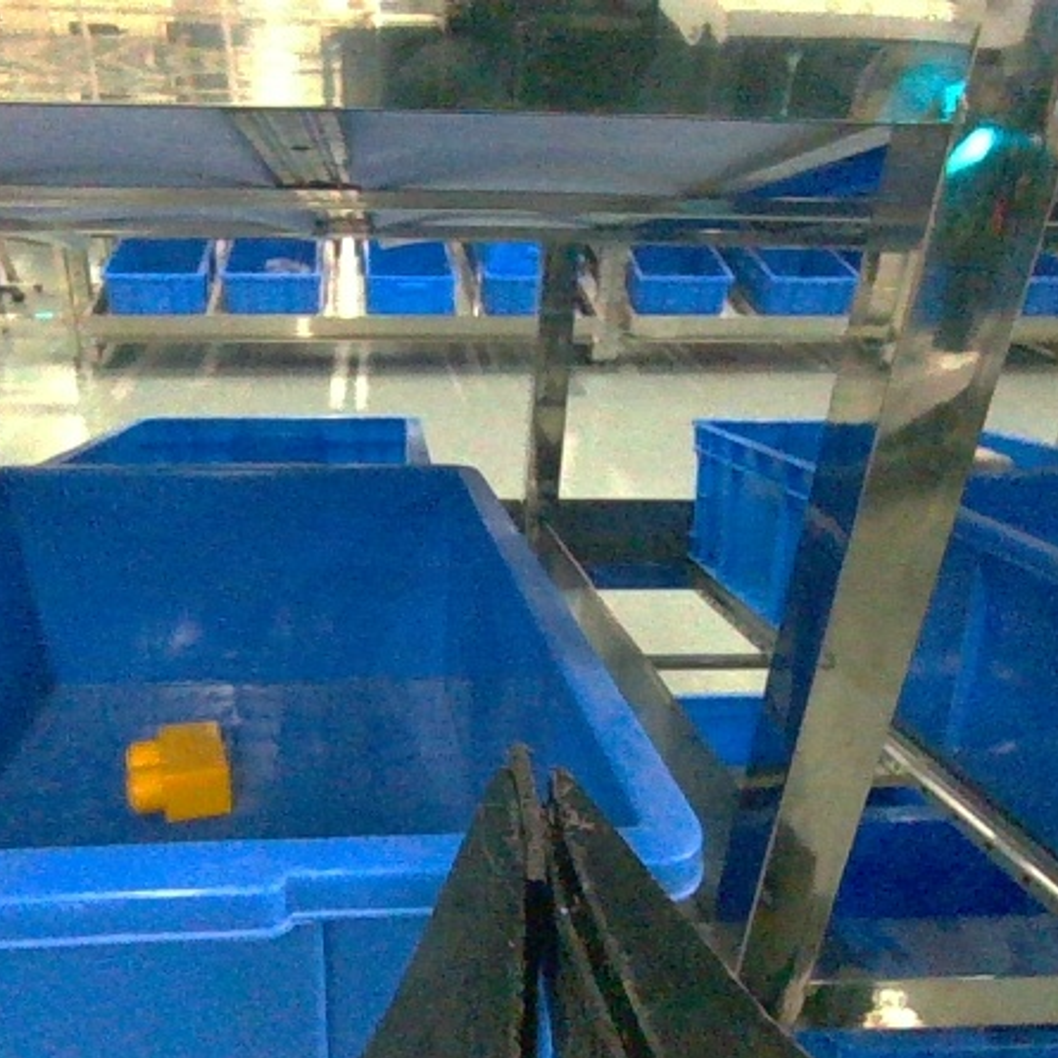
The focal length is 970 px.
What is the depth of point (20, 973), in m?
0.25
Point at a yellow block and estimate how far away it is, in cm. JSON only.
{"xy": [181, 771], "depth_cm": 55.7}
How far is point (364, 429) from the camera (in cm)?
111.7
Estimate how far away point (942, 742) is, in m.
0.68
